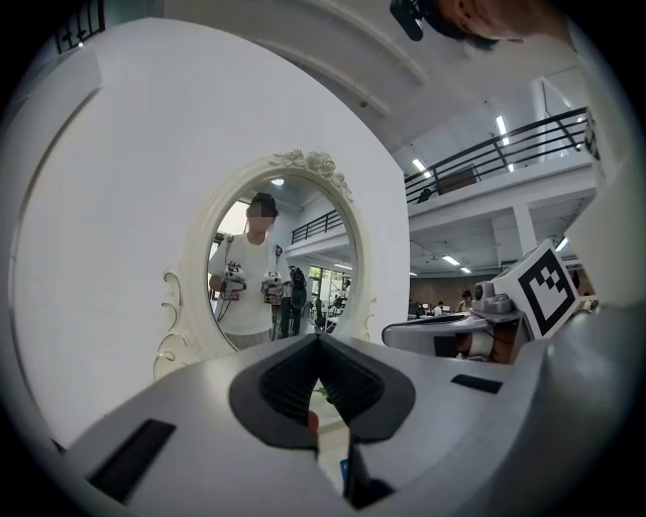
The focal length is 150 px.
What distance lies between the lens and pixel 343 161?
0.555 m

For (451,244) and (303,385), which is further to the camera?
(451,244)

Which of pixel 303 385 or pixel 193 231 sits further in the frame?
pixel 193 231

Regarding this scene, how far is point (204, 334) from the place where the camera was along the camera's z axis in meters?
0.260

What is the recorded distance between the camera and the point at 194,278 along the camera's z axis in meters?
0.259

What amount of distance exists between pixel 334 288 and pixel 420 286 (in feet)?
19.416

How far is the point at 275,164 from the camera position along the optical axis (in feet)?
1.202

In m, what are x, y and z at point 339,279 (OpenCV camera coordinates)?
(0.062, 0.071, 0.502)

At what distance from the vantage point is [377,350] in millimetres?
76

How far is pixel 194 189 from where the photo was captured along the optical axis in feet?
0.893

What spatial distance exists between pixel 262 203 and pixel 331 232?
233mm

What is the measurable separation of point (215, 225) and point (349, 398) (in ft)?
1.206

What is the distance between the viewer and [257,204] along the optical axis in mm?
365

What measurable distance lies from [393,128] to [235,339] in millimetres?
5164

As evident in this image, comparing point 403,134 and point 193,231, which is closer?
point 193,231

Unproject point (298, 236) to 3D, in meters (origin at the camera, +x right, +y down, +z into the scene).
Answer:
(-0.065, -0.061, 0.432)

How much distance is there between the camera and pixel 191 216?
268 mm

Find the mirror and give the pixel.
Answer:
(283,256)
